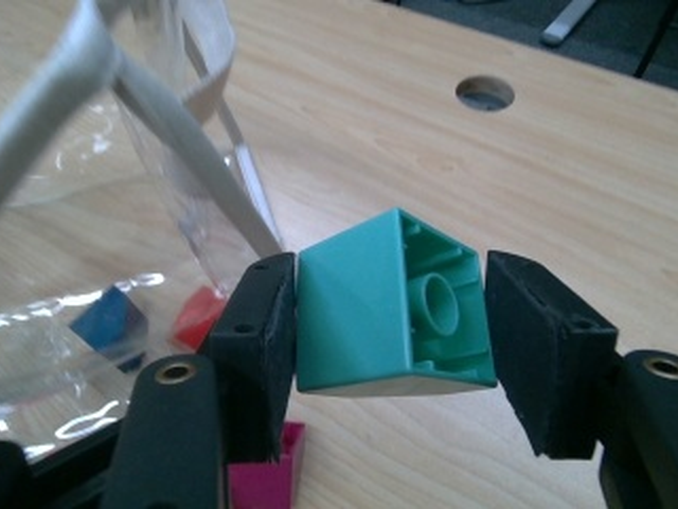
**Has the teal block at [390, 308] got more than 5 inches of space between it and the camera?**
No

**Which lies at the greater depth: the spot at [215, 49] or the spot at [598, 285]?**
spot at [598, 285]

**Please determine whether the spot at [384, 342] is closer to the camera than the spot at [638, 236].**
Yes

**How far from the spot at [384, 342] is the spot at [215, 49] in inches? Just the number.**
6.3

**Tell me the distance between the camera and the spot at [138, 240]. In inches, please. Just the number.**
12.7

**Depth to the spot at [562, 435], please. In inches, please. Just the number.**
2.8

